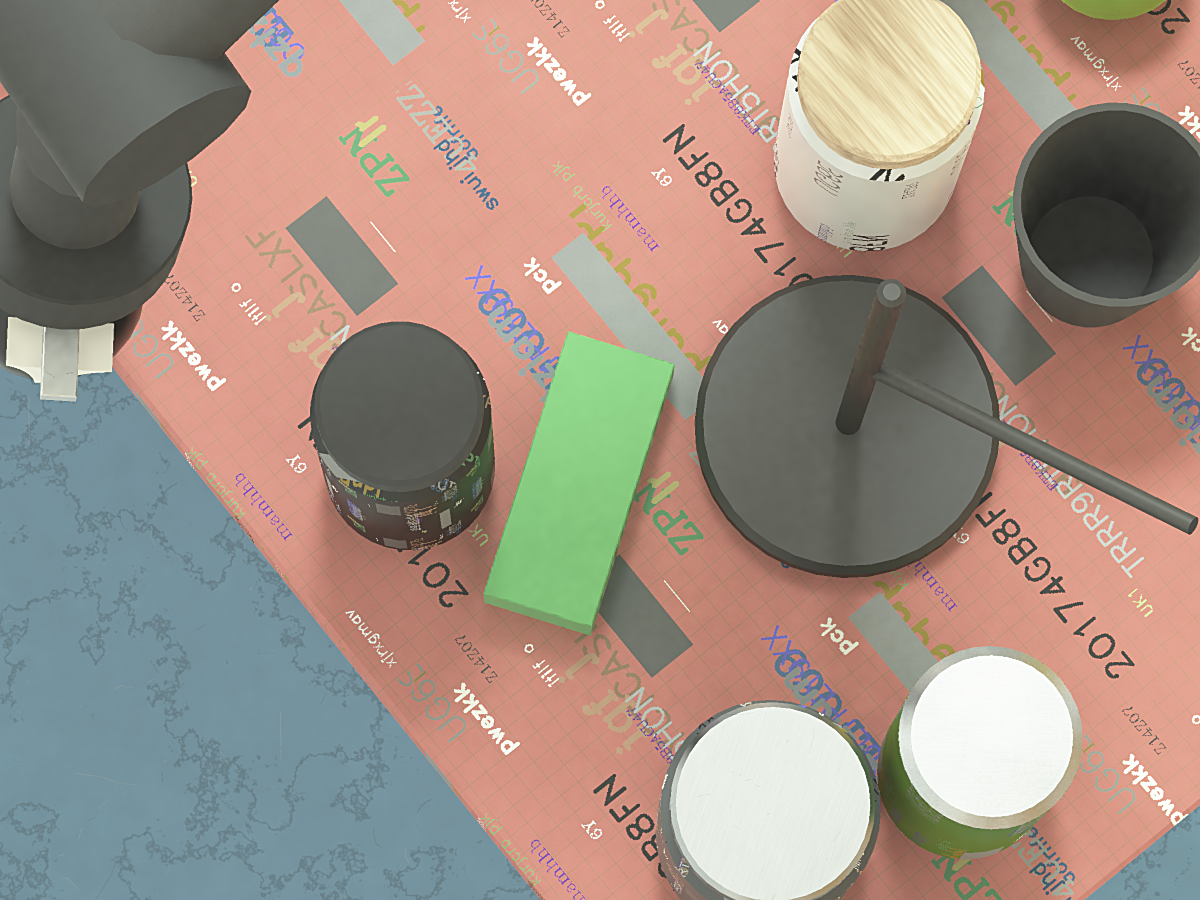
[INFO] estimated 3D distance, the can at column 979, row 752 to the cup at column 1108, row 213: 0.26 m.
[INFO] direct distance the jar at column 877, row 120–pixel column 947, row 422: 0.16 m.
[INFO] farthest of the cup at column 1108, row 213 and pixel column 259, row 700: Pixel column 259, row 700.
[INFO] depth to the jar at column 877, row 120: 1.67 m.
